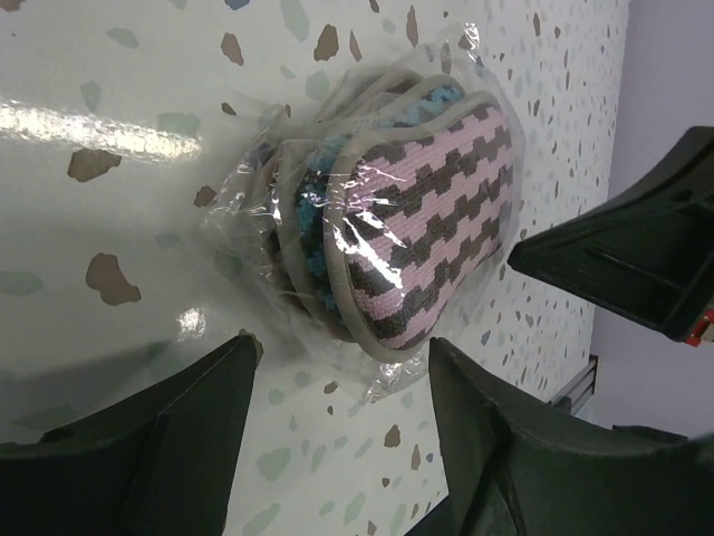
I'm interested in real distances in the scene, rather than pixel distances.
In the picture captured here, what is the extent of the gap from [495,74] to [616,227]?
0.597ft

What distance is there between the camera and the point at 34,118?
0.380 ft

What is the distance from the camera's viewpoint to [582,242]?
0.212 m

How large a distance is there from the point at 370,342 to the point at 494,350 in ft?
0.879

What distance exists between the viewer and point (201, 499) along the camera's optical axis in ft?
0.318

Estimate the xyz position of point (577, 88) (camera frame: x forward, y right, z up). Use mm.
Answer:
(509, 252, 216)

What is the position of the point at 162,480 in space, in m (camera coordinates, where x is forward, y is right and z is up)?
(0.078, -0.037, -0.038)

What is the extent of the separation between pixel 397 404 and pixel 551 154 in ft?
1.090

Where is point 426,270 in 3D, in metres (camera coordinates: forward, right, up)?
(0.171, 0.024, 0.000)

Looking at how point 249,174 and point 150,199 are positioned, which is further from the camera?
point 249,174

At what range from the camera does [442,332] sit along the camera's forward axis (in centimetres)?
31.2

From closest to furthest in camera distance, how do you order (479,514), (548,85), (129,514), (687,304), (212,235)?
(129,514), (479,514), (212,235), (687,304), (548,85)

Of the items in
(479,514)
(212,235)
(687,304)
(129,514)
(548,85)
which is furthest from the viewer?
(548,85)

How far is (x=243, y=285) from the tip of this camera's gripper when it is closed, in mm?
52

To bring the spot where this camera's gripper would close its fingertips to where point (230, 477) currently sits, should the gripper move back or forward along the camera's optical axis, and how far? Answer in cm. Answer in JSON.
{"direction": "back", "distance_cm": 2.9}

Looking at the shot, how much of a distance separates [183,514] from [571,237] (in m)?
0.197

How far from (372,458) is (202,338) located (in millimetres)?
147

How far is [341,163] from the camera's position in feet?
0.471

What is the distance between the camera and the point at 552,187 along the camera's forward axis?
0.479 meters

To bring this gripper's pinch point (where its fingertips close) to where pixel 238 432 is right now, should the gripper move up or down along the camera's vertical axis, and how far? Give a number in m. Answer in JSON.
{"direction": "down", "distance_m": 0.022}

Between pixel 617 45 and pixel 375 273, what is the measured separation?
0.708 m

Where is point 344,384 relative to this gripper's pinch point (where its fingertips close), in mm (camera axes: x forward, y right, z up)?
(82, -2, -35)

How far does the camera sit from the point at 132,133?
135 millimetres

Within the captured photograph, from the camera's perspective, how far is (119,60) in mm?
130

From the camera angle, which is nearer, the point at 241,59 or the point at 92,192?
the point at 92,192

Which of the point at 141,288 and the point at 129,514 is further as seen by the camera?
the point at 141,288

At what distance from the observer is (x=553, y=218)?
0.492m
